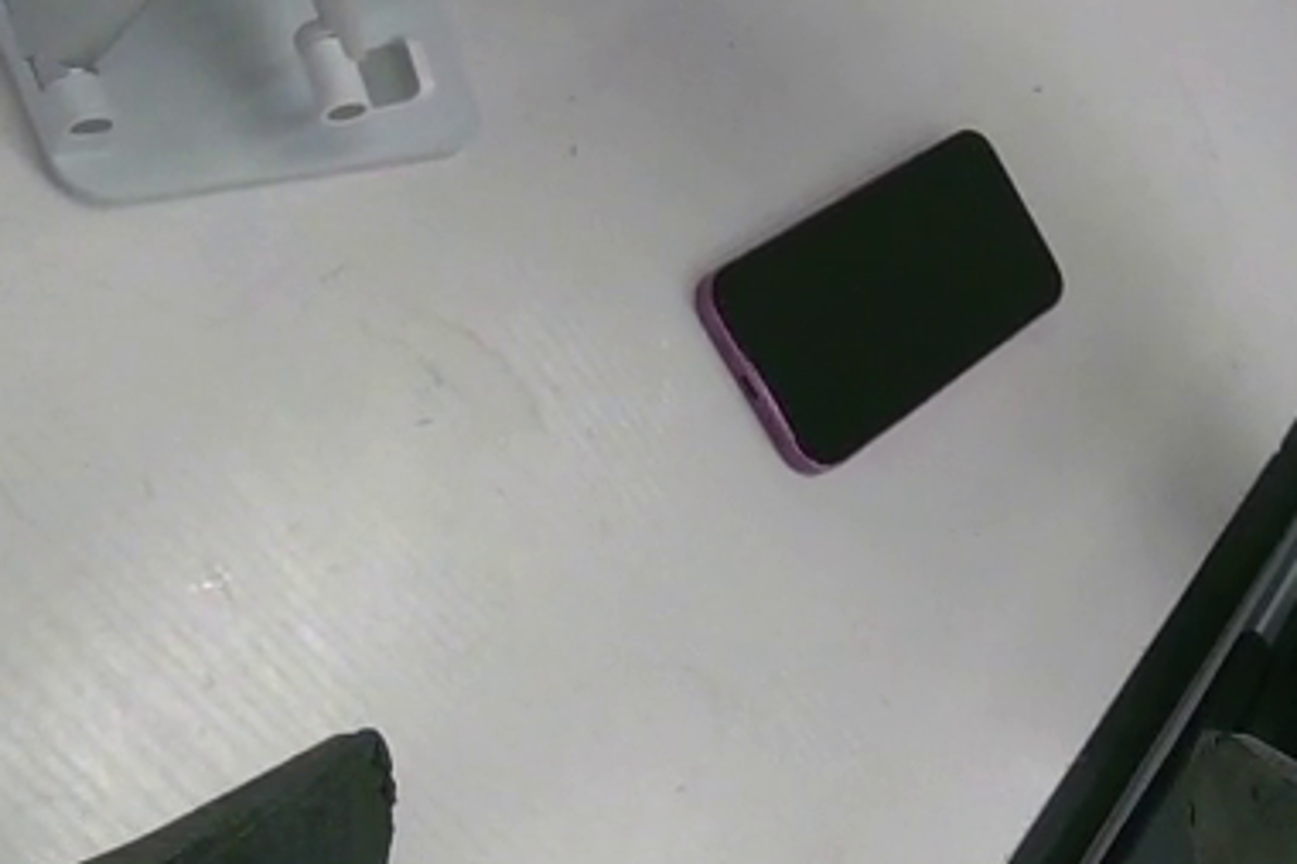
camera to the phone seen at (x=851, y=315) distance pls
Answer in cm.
43.1cm
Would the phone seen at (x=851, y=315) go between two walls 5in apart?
yes
